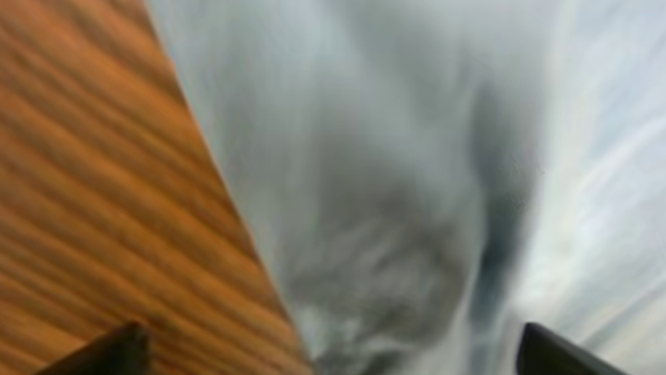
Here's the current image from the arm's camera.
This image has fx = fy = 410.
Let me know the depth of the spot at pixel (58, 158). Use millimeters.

About 86 millimeters.

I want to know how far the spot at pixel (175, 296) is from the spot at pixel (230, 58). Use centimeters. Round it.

About 6 centimeters.

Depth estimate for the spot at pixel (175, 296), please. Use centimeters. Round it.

About 10 centimeters.

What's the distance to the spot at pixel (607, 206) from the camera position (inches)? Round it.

About 4 inches.

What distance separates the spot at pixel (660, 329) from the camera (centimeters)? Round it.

About 13 centimeters.

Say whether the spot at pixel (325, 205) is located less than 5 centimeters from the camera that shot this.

No.

